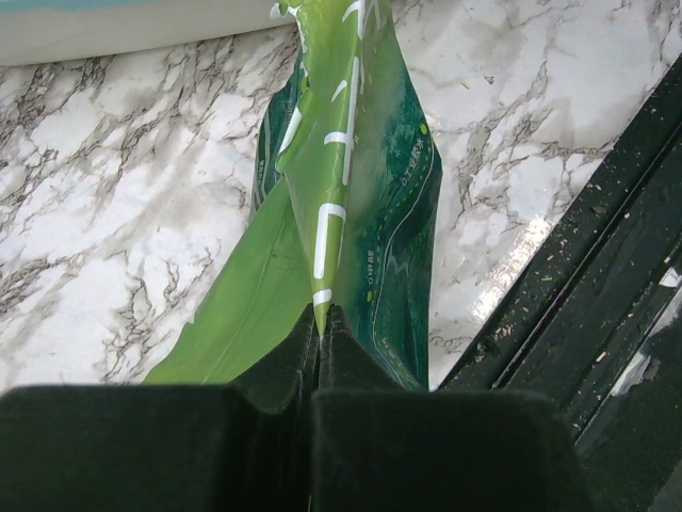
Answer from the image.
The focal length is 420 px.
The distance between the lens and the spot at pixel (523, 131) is 0.325 metres.
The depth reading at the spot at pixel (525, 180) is 0.320 metres.
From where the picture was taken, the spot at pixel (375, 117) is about 0.173 metres away.
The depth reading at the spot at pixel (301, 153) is 0.143 metres.
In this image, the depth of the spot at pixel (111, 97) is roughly 0.340 metres.
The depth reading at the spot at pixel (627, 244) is 0.313 metres.
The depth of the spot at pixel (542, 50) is 0.334 metres.
